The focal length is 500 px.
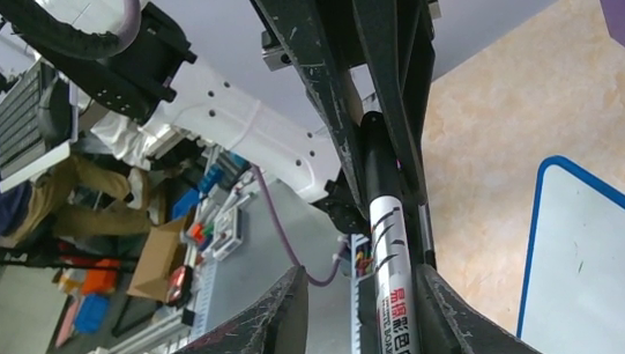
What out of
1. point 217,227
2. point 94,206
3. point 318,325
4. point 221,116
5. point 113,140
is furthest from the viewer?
point 94,206

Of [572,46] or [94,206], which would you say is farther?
[94,206]

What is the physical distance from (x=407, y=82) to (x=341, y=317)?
1.683ft

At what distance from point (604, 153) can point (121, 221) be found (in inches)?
128.30

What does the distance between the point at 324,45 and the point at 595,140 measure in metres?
0.455

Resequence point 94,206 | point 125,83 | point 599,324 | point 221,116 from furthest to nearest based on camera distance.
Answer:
1. point 94,206
2. point 221,116
3. point 125,83
4. point 599,324

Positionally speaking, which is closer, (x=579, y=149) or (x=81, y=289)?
(x=579, y=149)

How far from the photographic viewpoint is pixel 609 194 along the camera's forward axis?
0.276 m

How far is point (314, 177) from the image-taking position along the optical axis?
1.819 feet

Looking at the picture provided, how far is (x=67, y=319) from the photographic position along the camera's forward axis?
3869 mm

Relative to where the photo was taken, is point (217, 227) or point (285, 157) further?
point (217, 227)

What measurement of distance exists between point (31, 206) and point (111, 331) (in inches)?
36.87

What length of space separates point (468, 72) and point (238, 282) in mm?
520

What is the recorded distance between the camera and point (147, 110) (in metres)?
0.497

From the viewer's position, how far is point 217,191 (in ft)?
3.549

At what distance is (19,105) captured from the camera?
0.915m

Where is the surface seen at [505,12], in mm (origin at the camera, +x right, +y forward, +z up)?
(295, 745, 252)

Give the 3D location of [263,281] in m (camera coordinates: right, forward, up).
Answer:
(-0.078, 0.834, -0.173)

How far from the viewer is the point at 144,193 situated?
3.319 m

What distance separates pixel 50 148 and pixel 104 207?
2.788m

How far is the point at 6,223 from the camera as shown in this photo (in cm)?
274.7

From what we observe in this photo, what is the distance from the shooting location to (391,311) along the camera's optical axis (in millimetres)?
121

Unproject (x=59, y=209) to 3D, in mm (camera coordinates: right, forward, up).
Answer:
(-1518, 3215, -206)
